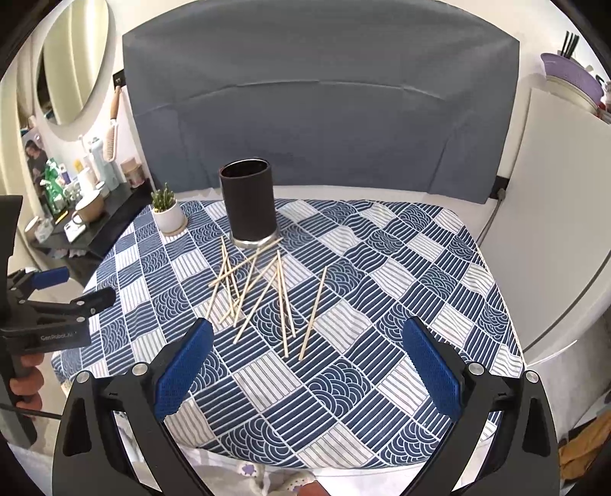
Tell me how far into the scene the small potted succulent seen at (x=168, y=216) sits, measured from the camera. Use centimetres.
50.3 cm
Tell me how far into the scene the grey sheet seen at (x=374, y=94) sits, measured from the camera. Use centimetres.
47.3 cm
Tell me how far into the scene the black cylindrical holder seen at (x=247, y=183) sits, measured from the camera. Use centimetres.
40.4 cm
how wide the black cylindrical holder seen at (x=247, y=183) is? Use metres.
0.099 m
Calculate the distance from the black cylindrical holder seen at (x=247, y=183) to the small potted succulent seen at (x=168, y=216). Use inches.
10.0 in
